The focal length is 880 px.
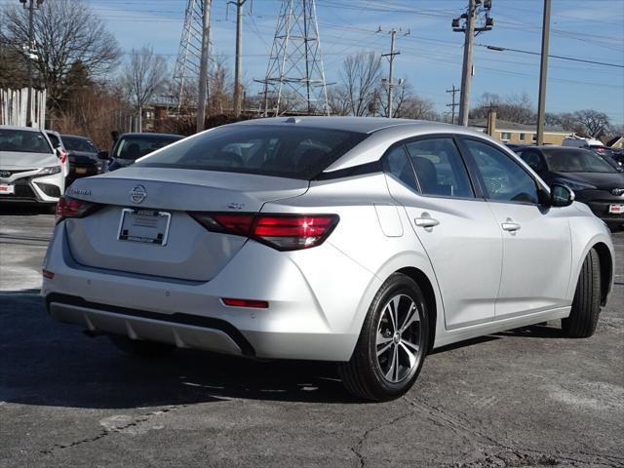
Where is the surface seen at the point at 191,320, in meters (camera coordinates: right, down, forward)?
(-0.58, 0.42, 4.29)

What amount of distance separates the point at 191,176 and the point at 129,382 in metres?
1.33

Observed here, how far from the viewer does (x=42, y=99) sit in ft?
143

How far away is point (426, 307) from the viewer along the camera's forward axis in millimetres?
5047

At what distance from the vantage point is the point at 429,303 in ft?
16.7

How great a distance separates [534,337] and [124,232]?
3683 millimetres

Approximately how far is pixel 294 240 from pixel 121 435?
1.23 m

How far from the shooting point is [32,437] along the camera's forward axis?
409 cm

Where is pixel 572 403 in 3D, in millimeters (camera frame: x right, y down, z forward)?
(1488, 965, 5039)

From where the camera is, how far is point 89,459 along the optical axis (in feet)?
12.6

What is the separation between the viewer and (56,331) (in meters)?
6.32

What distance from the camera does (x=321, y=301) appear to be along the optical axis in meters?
4.29

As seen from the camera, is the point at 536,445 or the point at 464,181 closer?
the point at 536,445

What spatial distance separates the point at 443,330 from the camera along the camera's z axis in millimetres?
5207

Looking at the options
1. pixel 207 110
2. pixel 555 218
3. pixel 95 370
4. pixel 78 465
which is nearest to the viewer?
pixel 78 465

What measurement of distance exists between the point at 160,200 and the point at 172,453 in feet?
4.08

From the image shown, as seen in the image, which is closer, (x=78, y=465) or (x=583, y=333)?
(x=78, y=465)

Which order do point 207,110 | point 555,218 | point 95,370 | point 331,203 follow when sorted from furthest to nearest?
point 207,110 → point 555,218 → point 95,370 → point 331,203

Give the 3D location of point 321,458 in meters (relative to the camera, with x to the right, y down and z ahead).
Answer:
(0.04, 1.00, 3.94)

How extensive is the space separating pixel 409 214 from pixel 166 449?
6.06ft

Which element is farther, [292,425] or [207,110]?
[207,110]

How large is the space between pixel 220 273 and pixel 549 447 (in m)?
1.79

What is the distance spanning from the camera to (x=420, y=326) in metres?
5.00
